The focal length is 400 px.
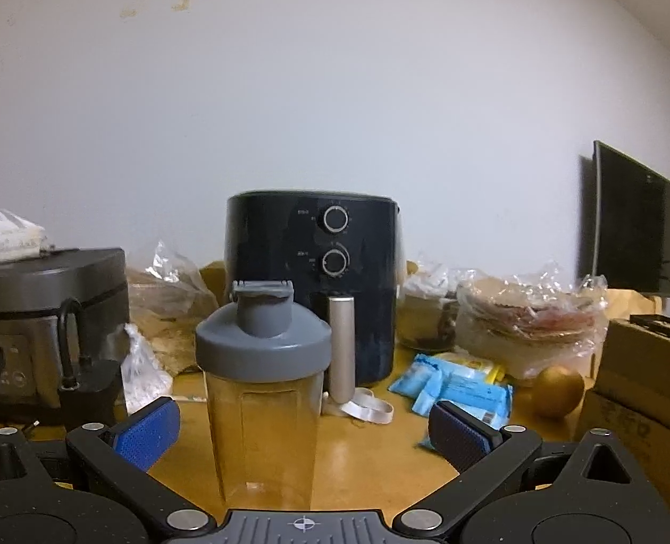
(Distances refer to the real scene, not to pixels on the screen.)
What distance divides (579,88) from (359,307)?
145.4cm

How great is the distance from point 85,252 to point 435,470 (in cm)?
56.5

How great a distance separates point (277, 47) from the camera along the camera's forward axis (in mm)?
905

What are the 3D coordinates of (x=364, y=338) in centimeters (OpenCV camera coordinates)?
(4.3, 9.6, 56.9)

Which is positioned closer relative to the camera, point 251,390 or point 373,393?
point 251,390

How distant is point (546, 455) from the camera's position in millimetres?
85

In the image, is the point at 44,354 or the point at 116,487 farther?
the point at 44,354

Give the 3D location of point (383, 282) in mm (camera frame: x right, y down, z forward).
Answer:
(72, 14, 583)

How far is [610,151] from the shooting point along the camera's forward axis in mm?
1221

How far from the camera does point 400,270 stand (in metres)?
0.767

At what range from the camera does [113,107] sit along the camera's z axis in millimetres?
797

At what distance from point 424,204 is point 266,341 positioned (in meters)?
0.932

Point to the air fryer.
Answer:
(311, 270)

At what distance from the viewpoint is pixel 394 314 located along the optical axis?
62.1cm

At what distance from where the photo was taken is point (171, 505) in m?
0.058

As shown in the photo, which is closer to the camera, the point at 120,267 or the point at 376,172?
the point at 120,267

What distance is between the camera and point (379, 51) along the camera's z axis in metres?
0.992

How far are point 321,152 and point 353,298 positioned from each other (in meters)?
0.591

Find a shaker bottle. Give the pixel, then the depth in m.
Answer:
(261, 393), 0.238 m

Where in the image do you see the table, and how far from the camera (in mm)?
(359, 464), 392 mm
